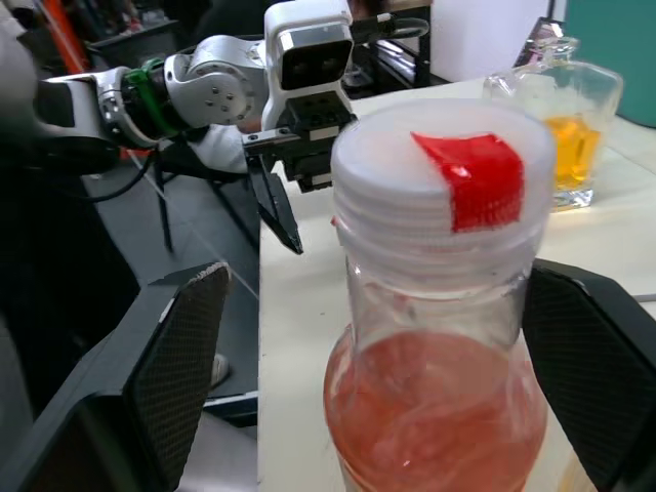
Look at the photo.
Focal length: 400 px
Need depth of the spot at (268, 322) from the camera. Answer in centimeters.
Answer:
Somewhere near 30.1 cm.
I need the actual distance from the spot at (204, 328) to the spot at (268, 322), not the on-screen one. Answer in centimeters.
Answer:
Best guess: 22.4 cm.
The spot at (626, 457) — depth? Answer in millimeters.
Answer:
About 63 mm.
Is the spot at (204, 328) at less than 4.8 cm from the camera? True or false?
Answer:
False.
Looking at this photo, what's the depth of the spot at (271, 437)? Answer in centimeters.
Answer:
Estimated at 23.1 cm.
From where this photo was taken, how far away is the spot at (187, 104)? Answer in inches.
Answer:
Close to 12.8 in.
